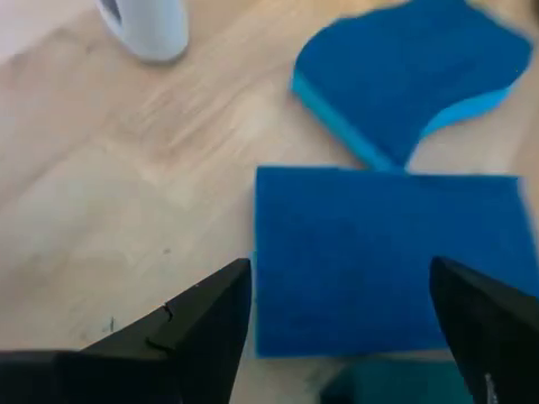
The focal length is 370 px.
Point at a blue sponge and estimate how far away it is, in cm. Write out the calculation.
Location: (355, 228)
Opposite edges: (400, 173), (400, 350)
Size in the image = 350 - 173 = 177 px
Real size ~ 6.2 cm
Depth = focal length * real size / size in the image = 370 * 6.2 / 177 = 13.0 cm
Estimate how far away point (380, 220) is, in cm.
12.8
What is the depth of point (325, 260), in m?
0.120
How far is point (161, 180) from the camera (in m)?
0.135
